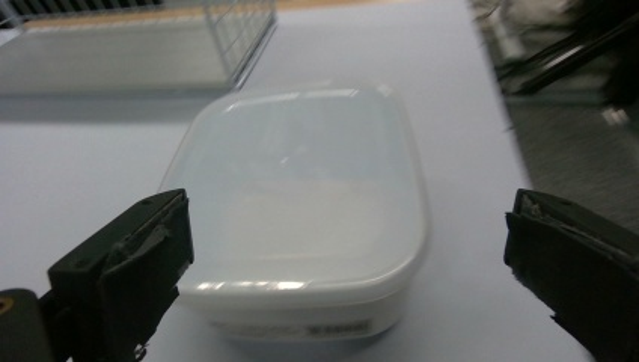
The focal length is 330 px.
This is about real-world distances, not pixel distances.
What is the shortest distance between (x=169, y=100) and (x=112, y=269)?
0.999ft

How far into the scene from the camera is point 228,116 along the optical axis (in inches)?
11.55

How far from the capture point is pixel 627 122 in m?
1.14

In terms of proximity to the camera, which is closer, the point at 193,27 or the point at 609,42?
the point at 193,27

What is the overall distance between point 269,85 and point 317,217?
0.546ft

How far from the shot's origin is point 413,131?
250 mm

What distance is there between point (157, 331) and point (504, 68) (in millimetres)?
1681

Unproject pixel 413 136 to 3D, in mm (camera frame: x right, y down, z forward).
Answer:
(71, -33, 245)

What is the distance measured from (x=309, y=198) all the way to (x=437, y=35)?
23.8 cm

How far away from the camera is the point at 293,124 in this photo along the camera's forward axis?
27.3cm

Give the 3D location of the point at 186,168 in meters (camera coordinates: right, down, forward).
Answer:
(-0.104, -0.010, 0.256)

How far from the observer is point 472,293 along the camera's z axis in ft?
0.54

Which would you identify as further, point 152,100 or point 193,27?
point 193,27

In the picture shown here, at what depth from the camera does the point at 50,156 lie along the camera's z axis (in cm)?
29.2

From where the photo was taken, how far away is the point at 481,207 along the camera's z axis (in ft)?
0.65

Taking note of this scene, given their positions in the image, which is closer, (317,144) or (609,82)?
(317,144)

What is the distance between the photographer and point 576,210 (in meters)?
0.07

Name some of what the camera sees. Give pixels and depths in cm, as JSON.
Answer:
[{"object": "lidded container", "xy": [302, 204], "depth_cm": 21.8}]
